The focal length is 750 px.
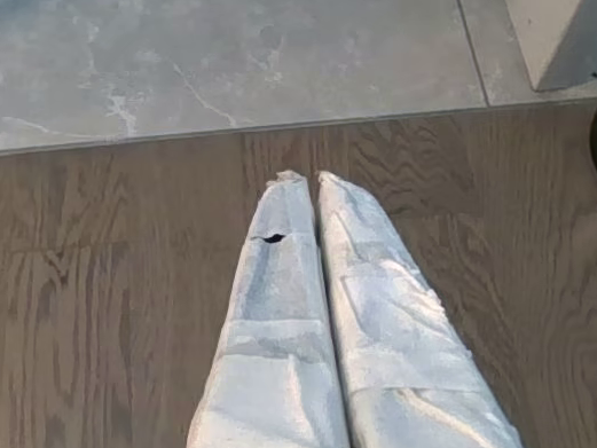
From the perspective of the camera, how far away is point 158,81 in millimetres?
900

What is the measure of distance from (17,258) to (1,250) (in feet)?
0.070

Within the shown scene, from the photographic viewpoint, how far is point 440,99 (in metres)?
0.903

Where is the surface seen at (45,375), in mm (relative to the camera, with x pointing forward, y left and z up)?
(727, 256, -152)

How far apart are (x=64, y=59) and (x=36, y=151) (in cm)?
13.8

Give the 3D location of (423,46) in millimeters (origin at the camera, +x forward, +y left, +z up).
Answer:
(940, -151, 219)

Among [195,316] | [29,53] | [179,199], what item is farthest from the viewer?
[29,53]

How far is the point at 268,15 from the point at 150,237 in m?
0.343

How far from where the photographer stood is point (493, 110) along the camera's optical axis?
898 mm

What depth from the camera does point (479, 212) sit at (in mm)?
833

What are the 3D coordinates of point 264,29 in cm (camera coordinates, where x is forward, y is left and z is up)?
(94.5, 4.7, 24.6)

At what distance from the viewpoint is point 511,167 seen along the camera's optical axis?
862mm

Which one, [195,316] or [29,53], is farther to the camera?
[29,53]

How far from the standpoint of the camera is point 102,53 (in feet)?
3.013

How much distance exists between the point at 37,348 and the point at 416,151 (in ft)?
1.538

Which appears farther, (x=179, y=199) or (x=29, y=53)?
(x=29, y=53)

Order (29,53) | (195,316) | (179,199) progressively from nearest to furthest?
1. (195,316)
2. (179,199)
3. (29,53)

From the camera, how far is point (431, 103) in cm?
90.0

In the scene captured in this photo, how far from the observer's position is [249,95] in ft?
2.934

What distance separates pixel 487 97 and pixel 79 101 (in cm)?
48.7

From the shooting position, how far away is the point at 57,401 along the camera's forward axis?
2.349ft

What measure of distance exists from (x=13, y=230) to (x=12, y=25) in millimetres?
300
